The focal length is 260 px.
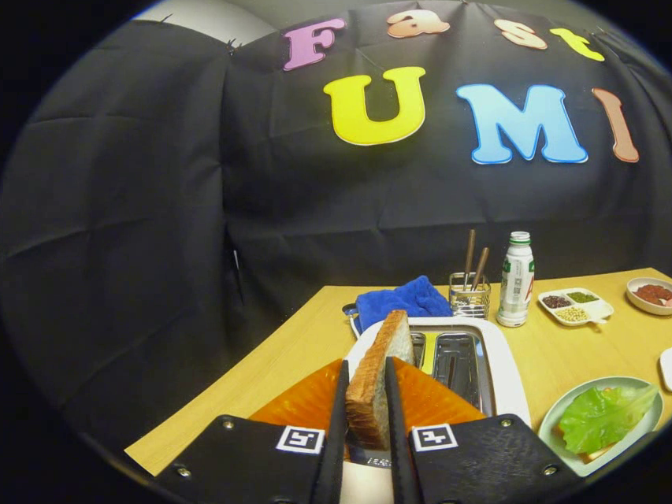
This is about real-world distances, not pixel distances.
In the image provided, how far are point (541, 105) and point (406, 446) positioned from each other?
0.85 metres

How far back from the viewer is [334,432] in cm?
6.9

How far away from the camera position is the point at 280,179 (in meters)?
0.79

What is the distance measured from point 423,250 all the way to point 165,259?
0.77 m

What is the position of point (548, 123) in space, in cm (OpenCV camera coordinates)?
(56.3, -42.2, 43.1)

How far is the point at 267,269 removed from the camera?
893mm

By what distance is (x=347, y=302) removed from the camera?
66.3 cm

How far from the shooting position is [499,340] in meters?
0.16

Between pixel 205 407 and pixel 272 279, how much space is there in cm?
61.1

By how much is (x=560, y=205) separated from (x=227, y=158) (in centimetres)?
110.0

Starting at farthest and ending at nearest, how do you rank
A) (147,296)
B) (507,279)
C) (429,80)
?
(147,296), (429,80), (507,279)

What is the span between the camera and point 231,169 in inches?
33.59

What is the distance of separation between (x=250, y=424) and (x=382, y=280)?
69.3 cm

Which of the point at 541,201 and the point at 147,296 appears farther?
the point at 147,296

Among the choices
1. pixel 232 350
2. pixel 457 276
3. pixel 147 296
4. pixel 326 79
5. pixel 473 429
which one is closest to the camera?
pixel 473 429

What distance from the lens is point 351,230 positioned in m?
0.74

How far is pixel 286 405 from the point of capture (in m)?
0.09

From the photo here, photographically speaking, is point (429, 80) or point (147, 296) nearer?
point (429, 80)

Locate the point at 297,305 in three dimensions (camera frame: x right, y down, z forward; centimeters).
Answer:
(-13.8, 21.4, 87.8)

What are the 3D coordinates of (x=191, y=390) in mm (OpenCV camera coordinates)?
(-529, 542, 667)

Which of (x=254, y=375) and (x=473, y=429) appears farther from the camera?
(x=254, y=375)

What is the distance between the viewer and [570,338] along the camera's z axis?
0.29m

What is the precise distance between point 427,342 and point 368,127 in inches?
26.50
